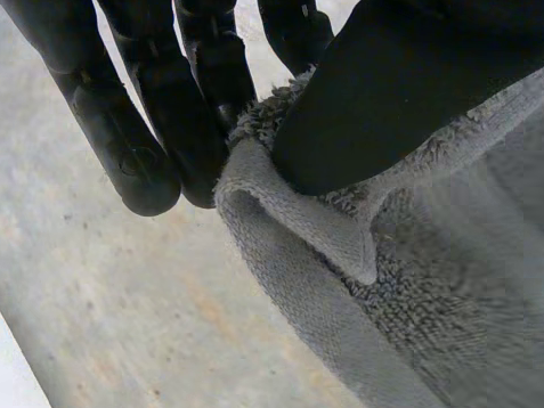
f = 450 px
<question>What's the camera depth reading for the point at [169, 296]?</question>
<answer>561 mm</answer>
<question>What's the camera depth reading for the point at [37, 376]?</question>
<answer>556 mm</answer>
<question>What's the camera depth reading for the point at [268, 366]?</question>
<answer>508 mm</answer>
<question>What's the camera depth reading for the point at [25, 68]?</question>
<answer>742 mm</answer>
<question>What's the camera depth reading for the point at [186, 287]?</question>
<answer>562 mm</answer>
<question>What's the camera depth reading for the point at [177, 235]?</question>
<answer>591 mm</answer>
